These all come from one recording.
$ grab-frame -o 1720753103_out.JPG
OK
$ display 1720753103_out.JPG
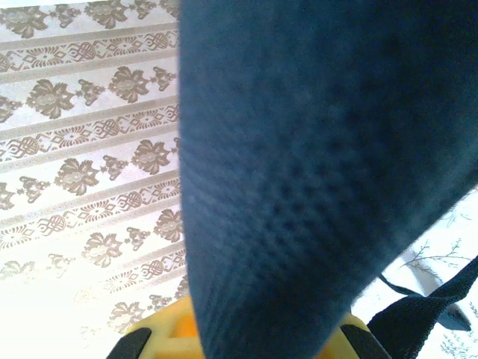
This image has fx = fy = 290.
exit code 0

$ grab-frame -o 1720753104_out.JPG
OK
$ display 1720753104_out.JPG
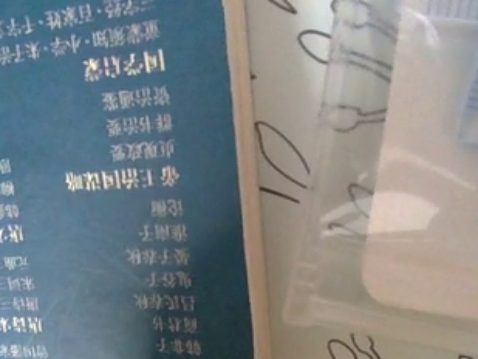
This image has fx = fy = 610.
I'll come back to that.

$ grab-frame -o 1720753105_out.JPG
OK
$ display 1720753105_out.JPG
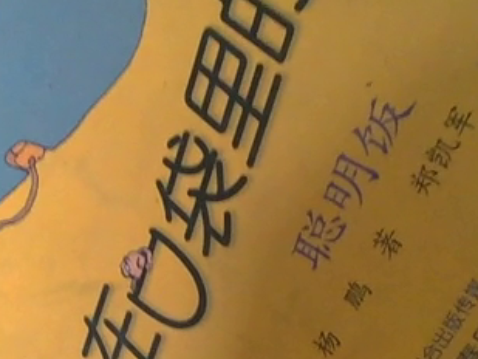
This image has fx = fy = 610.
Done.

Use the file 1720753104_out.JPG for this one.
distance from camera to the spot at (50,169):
3.1 inches
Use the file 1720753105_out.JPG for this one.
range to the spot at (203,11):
3.8 inches
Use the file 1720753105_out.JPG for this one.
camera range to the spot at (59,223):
4.1 inches
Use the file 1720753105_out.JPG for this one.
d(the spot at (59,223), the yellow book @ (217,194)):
1.2 inches
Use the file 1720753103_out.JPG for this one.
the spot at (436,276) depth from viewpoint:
9.2 inches
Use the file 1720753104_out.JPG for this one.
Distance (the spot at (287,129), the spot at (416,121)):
0.6 inches
